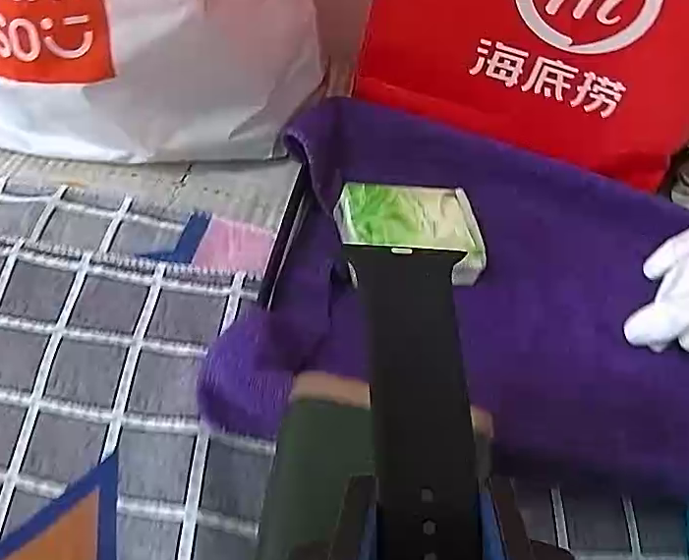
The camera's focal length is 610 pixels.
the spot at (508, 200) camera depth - 383 mm
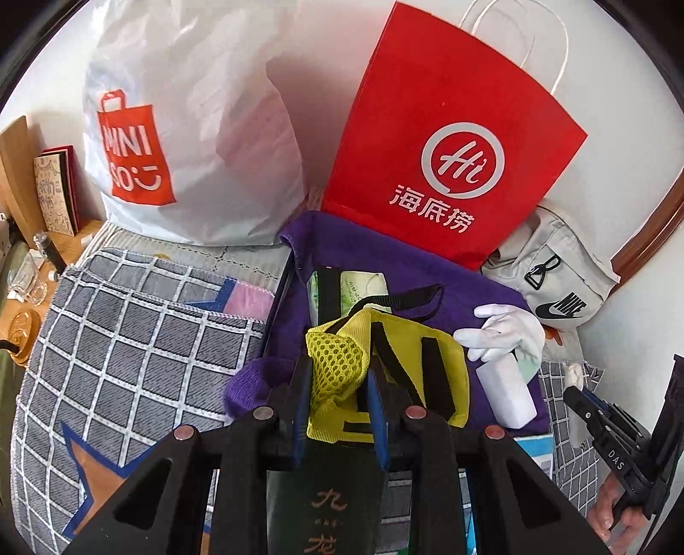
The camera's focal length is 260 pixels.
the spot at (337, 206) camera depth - 278 mm
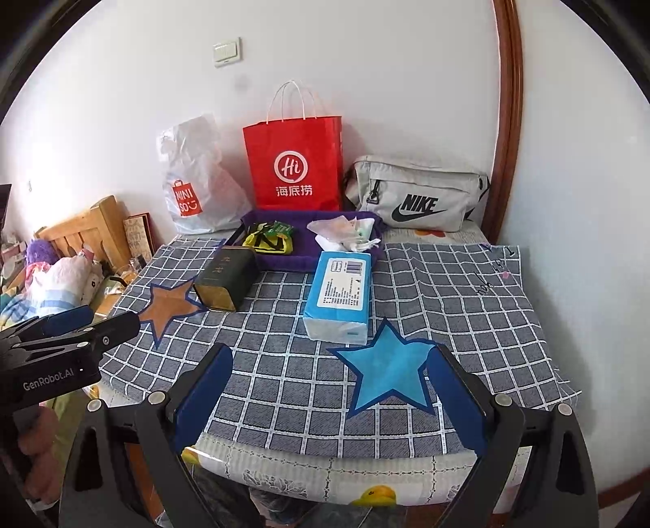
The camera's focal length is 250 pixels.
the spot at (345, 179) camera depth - 656 mm
